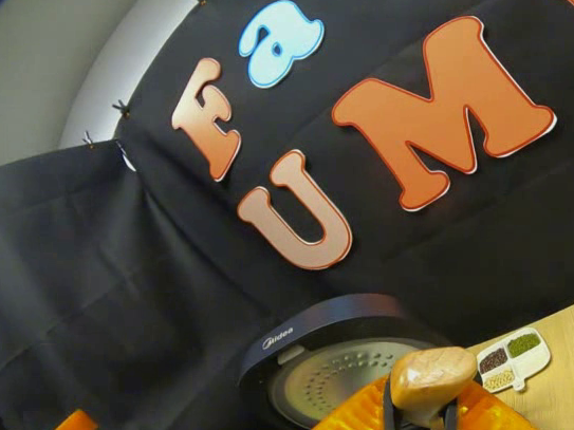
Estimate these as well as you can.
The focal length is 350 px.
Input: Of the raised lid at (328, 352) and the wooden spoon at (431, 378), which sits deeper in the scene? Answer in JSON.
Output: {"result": "raised lid"}
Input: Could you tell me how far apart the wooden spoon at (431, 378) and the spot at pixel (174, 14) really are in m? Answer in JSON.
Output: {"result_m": 1.272}
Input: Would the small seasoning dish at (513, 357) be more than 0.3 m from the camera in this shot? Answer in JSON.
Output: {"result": true}
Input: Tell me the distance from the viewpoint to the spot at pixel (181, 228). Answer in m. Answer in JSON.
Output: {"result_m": 1.143}
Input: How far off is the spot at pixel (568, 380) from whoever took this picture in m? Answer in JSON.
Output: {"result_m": 0.342}
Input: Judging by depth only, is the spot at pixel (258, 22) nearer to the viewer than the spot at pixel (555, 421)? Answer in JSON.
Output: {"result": false}
